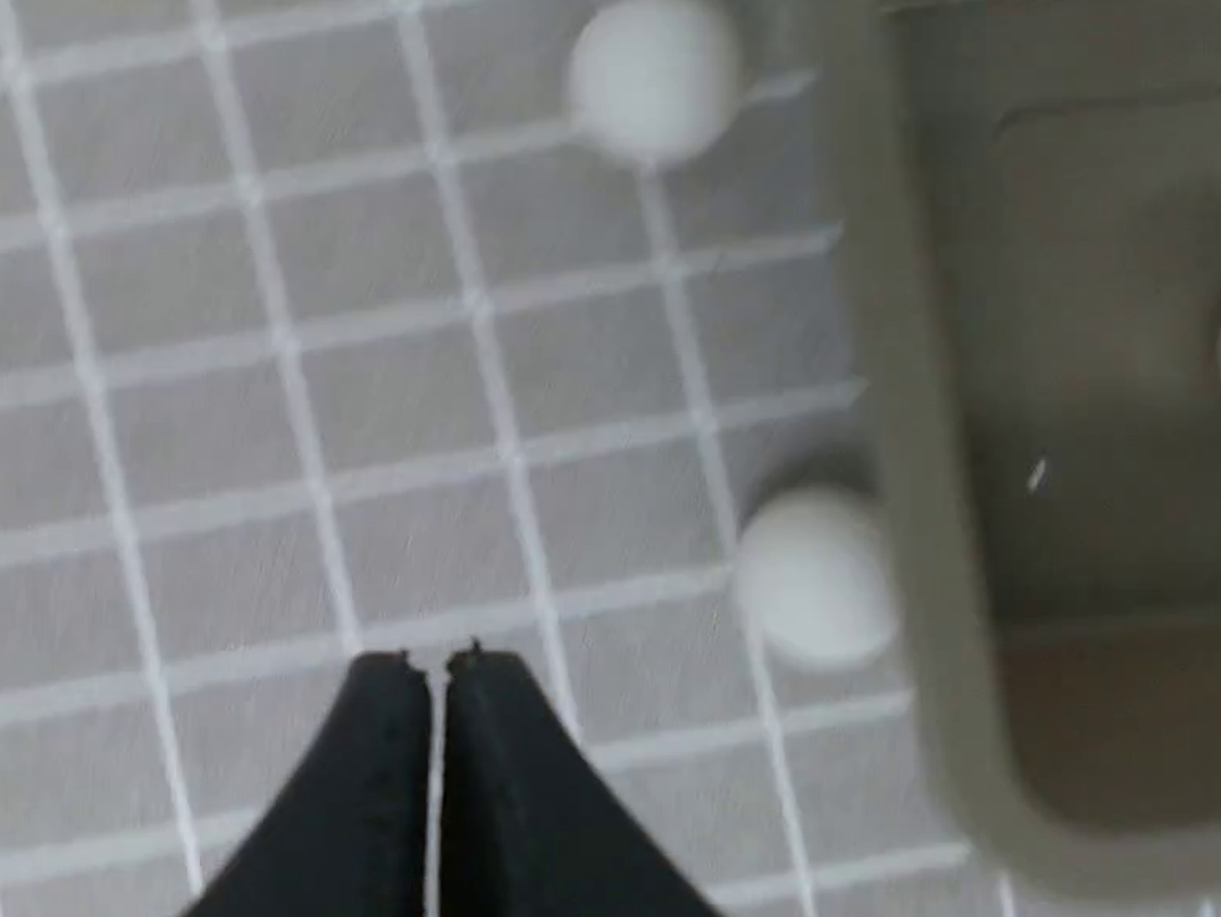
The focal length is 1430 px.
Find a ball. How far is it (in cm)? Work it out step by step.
Location: (660, 69)
Endpoints: (566, 74), (744, 74)
Size in the image = 744 - 566 = 178 px
Physical size ≈ 3.9 cm
Depth = focal length * physical size / size in the image = 1430 * 3.9 / 178 = 31.3 cm
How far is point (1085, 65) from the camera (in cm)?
34.5
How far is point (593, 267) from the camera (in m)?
0.343
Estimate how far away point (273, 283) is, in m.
0.342
